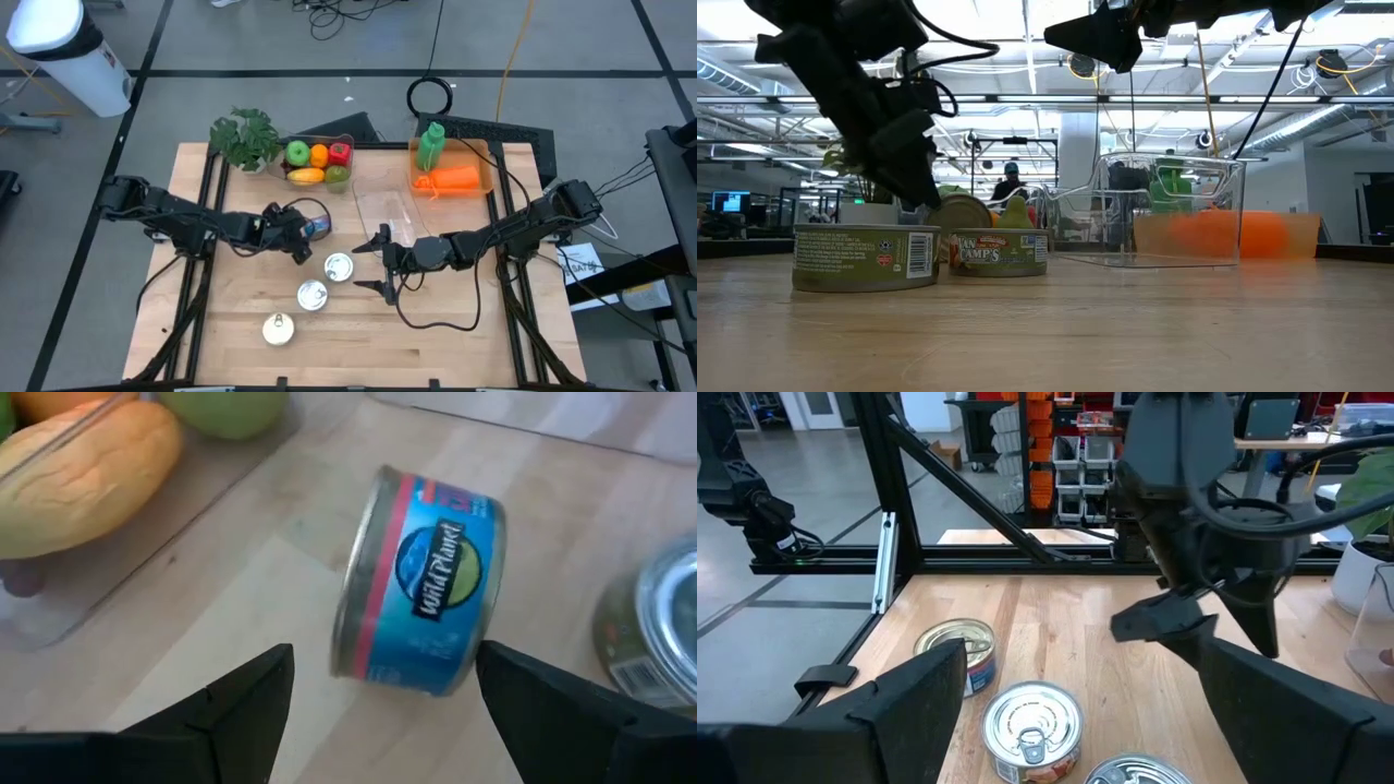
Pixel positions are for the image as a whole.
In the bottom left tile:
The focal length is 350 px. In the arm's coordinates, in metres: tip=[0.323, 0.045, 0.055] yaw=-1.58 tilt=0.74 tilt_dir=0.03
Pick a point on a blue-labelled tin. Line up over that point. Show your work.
Blue-labelled tin: at (423, 588)
Spot straight below the gripper: (383, 653)
Gap right in the image: about 0.011 m
Gap up in the image: about 0.014 m
Image right, in the arm's axes = (cos(yaw), sin(yaw)) = (cos(-1.58), sin(-1.58)) = (-0.009, -1.000)
Image up, in the arm's axes = (-sin(yaw), cos(yaw)) = (1.000, -0.009)
Move = gap right * image right + gap up * image up = 0.011 * (-0.009, -1.000) + 0.014 * (1.000, -0.009) = (0.014, -0.011) m
New position = tip + move = (0.323, 0.045) + (0.014, -0.011) = (0.337, 0.034) m
Distance to move = sqrt(0.014^2 + (-0.011)^2) = 0.018 m
Lined up before the move (within 0.02 m)? 0.018 < 0.02, so yes
